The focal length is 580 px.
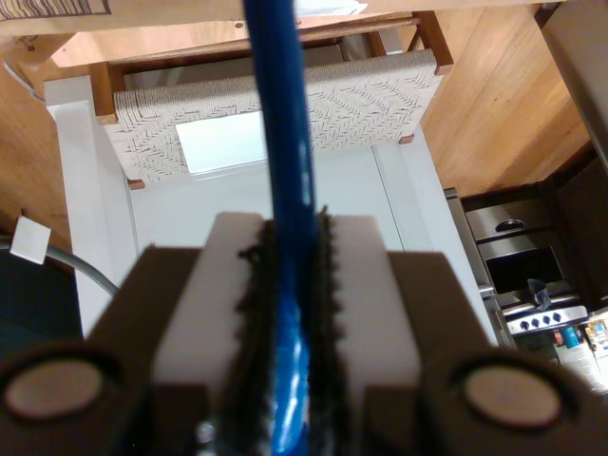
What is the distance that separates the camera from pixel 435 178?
1.718 m

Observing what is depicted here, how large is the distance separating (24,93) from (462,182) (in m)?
2.342

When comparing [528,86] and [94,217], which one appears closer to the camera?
[94,217]

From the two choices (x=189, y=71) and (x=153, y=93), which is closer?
(x=153, y=93)

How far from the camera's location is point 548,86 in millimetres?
2501

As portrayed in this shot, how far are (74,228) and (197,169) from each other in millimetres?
365

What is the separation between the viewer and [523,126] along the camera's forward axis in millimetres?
2814

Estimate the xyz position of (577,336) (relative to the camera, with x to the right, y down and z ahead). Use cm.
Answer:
(150.0, 62.5, 328.6)

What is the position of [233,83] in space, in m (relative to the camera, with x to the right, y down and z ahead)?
(-0.175, -0.322, 1.307)

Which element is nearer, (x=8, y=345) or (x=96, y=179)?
(x=96, y=179)

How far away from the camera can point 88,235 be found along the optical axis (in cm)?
155.9

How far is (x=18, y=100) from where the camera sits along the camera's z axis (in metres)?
1.738

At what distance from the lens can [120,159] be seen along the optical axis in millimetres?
1432

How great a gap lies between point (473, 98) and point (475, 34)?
1.454 feet

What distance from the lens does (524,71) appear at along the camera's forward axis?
2332mm

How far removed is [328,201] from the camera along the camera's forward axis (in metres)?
1.634

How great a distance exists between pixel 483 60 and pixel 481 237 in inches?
67.87

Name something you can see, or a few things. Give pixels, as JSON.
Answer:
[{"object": "cable", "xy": [285, 142]}]
